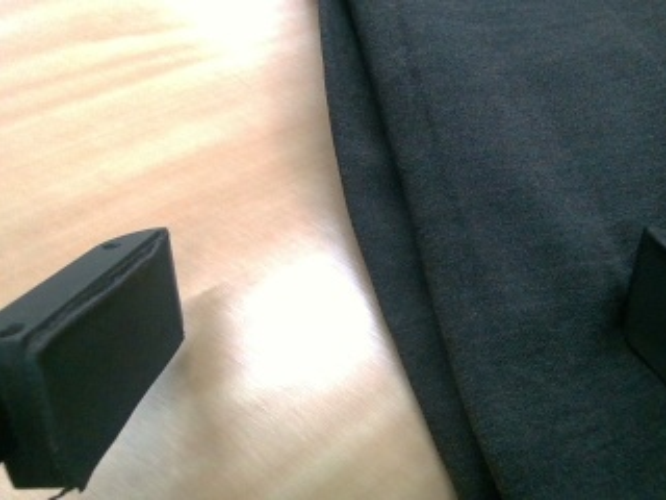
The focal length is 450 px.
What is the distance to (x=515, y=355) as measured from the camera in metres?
0.11

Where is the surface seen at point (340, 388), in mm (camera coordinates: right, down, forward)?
(2, 31, 100)

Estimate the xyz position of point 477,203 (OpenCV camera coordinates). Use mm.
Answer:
(45, -14, 135)

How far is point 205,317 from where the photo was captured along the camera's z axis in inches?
4.91

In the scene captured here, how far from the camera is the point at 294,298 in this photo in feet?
0.42

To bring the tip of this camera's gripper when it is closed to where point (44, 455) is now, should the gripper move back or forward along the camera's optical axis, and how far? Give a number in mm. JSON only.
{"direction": "back", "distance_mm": 49}

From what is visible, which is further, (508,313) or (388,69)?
(388,69)

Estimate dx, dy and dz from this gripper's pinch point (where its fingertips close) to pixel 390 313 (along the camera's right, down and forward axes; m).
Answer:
(-0.005, 0.010, 0.006)

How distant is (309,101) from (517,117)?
76 mm

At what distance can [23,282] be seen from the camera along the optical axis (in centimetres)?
12.9

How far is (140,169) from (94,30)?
0.196 ft

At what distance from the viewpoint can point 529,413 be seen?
101mm

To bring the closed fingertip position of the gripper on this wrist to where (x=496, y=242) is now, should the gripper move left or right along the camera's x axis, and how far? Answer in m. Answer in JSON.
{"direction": "right", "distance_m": 0.028}

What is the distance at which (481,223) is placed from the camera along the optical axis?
13.1 cm

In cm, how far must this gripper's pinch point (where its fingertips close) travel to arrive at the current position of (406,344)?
1.8

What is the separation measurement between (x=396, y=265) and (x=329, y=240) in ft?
0.07

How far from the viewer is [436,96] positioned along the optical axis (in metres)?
0.16

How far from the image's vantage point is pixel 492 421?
3.87 inches

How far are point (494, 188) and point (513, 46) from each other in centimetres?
7.3

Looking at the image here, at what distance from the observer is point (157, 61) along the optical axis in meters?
0.16

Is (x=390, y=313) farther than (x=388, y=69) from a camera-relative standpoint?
No

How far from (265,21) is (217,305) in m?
0.10

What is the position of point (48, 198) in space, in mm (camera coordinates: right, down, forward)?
(-82, -15, 138)

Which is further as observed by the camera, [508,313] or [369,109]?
[369,109]

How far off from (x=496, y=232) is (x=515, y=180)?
2.5 centimetres
